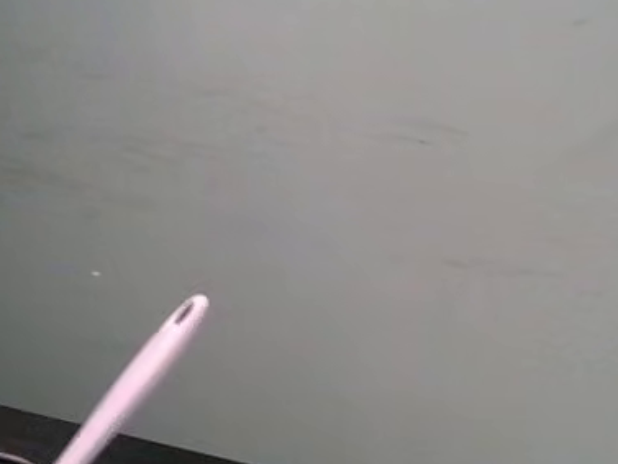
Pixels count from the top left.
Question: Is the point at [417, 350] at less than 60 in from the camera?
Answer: Yes

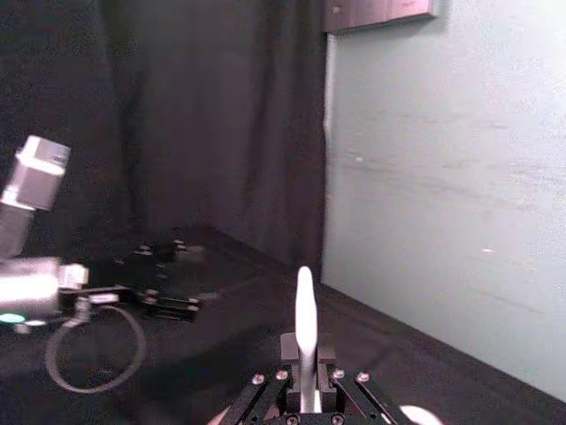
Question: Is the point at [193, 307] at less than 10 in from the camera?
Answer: No

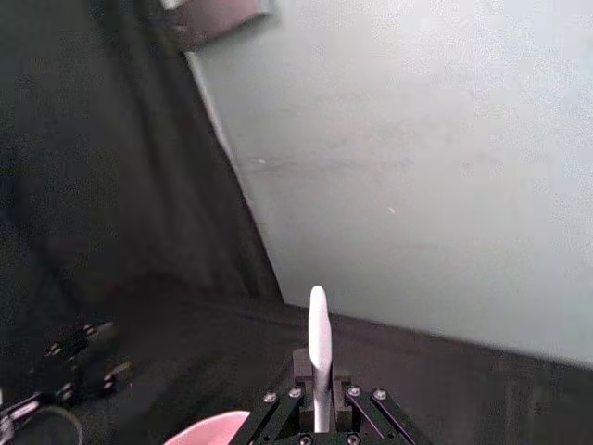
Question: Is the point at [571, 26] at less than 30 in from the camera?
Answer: Yes

